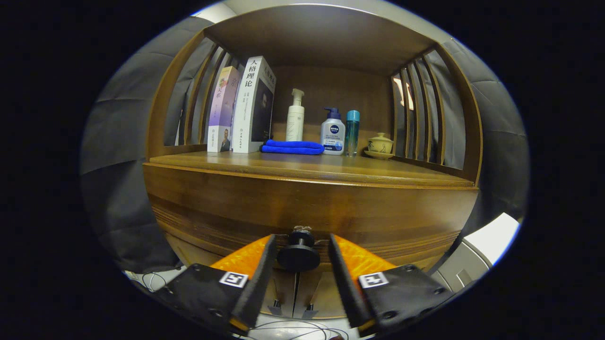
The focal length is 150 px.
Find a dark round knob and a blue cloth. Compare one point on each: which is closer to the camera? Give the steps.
Dark round knob: pixel (298, 255), depth ≈ 11.6 cm
Blue cloth: pixel (293, 147), depth ≈ 32.5 cm
Depths: 11.6 < 32.5
Answer: dark round knob
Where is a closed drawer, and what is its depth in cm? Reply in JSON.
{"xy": [302, 212], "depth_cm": 14.7}
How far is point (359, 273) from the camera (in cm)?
7.4
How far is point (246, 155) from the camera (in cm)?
24.9
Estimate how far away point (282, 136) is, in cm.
47.2
